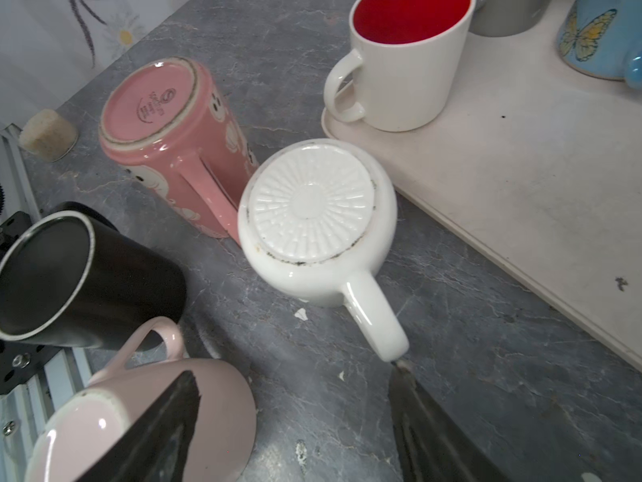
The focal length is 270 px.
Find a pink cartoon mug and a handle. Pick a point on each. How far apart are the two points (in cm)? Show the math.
Pink cartoon mug: at (169, 131), depth ≈ 16.1 cm
Handle: at (367, 305), depth ≈ 13.1 cm
Offset across the image ≈ 14.1 cm
Depth offset = 16.1 - 13.1 = 3.0 cm
Total distance = sqrt(offset across the image^2 + depth offset^2) = sqrt(14.1^2 + 3.0^2) = 14.4 cm
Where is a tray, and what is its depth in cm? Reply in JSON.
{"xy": [536, 164], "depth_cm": 21.2}
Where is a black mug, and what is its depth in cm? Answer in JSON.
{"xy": [78, 283], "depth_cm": 16.1}
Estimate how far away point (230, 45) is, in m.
0.39
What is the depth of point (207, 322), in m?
0.23
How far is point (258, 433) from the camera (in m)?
0.19
